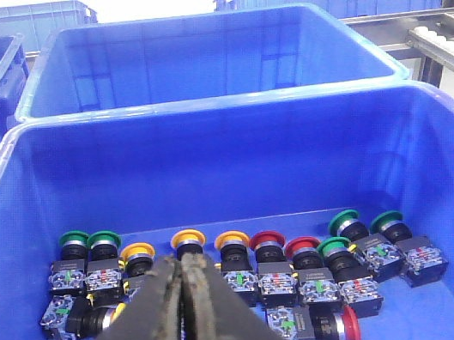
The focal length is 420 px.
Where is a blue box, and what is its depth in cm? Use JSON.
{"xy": [214, 55], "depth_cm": 69.1}
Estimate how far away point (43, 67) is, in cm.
54.3
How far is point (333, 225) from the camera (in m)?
0.462
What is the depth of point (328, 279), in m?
0.402
